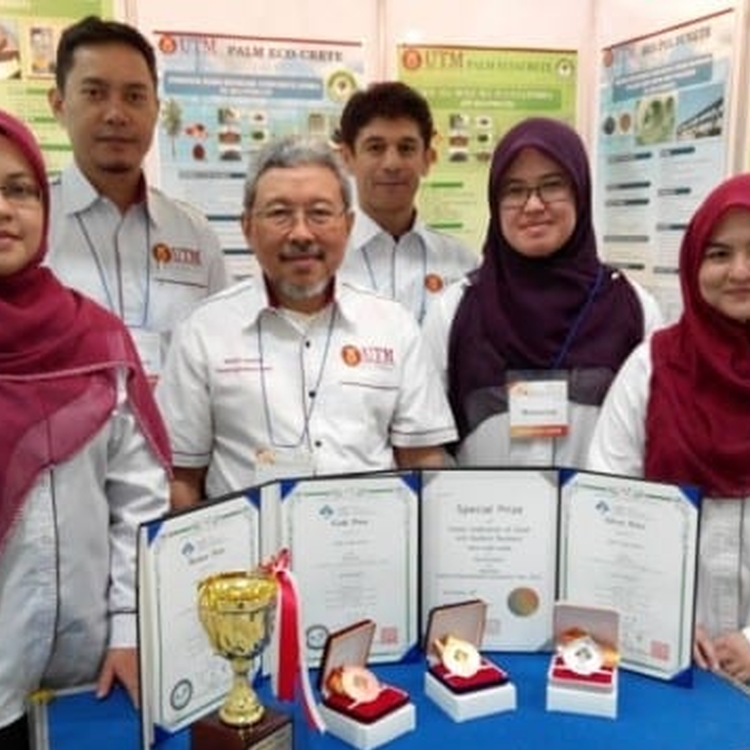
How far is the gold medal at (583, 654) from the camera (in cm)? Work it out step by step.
Edge pixels: (558, 654), (604, 654)
Actual size ≈ 6.8 cm
Size in the image = 604 - 558 = 46 px
Focal length ≈ 930 px
Distance = focal length × actual size / size in the image = 930 × 6.8 / 46 = 137.5 cm
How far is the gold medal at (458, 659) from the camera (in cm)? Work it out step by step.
Edge pixels: (439, 657), (482, 657)
Actual size ≈ 6.3 cm
Size in the image = 482 - 439 = 43 px
Distance = focal length × actual size / size in the image = 930 × 6.3 / 43 = 136.3 cm
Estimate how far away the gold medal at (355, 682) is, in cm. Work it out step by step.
Edge pixels: (328, 685), (381, 685)
Actual size ≈ 7.4 cm
Size in the image = 381 - 328 = 53 px
Distance = focal length × actual size / size in the image = 930 × 7.4 / 53 = 129.8 cm
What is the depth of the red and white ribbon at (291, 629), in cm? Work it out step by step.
Edge pixels: (280, 550), (317, 731)
Actual size ≈ 23.1 cm
Size in the image = √((317 - 280)² + (731 - 550)²) = 185 px
Distance = focal length × actual size / size in the image = 930 × 23.1 / 185 = 116.1 cm
